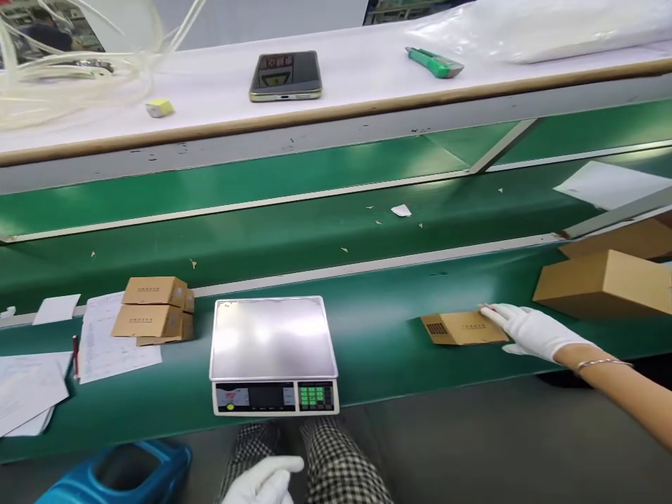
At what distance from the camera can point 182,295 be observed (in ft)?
1.605

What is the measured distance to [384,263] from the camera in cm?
81.6

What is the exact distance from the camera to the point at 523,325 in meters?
0.606

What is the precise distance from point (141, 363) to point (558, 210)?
1.578 metres

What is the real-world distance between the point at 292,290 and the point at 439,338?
398 millimetres

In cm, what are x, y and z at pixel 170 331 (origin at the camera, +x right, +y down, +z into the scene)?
(-36.6, 24.5, 41.2)

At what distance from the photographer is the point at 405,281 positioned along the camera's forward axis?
0.758m

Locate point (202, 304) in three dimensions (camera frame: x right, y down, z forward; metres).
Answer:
(-0.376, 0.206, 0.551)

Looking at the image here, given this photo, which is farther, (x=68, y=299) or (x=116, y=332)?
(x=68, y=299)

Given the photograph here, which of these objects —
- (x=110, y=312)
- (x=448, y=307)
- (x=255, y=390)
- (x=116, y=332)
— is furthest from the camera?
(x=448, y=307)

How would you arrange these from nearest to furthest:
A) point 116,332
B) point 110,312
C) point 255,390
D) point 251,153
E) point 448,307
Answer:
1. point 251,153
2. point 116,332
3. point 255,390
4. point 110,312
5. point 448,307

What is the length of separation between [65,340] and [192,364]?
383mm

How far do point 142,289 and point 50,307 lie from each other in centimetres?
42.9

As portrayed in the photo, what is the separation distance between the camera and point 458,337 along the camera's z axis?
2.107 feet

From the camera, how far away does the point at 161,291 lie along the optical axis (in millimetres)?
414

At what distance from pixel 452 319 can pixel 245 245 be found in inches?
24.22

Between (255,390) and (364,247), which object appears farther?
(364,247)

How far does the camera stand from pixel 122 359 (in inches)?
17.15

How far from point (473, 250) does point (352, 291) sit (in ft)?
1.568

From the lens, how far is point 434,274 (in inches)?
31.70

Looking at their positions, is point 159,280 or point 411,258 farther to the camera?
point 411,258

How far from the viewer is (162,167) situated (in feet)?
0.650

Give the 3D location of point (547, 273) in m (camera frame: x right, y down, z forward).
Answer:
(0.608, 0.089, 0.944)
